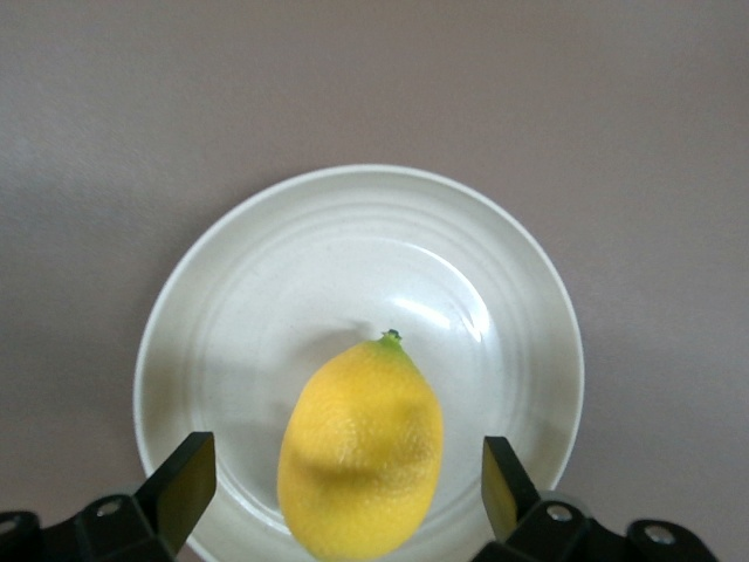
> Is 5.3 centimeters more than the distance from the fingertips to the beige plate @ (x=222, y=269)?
Nope.
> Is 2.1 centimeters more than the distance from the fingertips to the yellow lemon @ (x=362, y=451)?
Yep.
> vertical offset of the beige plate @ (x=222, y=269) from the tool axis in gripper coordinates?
Up 6.7 centimeters.
